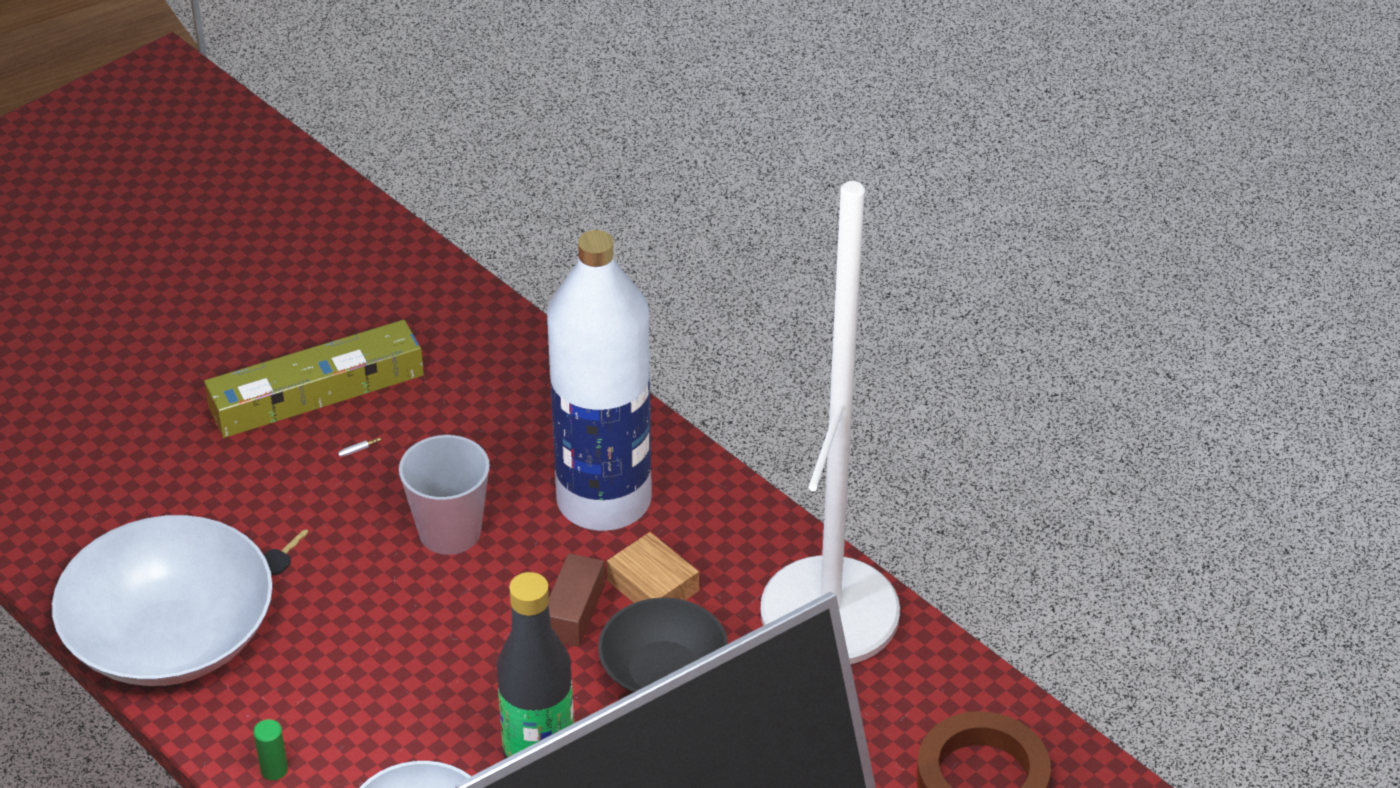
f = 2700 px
Judge whether the spot at [642, 359] lies more than 1m away from the camera.
Answer: Yes.
Say the depth of the bottle at pixel [532, 670]. [m]
Answer: Around 2.15m.
How far off is the key at pixel [282, 557] from the cup at pixel [446, 491]? [m]
Answer: Around 0.16m.
Please report the distance between the lens and the spot at [509, 707]. [m]
Answer: Around 2.18m.
For this image, determine the depth of the cup at pixel [446, 491]. [m]
Answer: Around 2.47m.
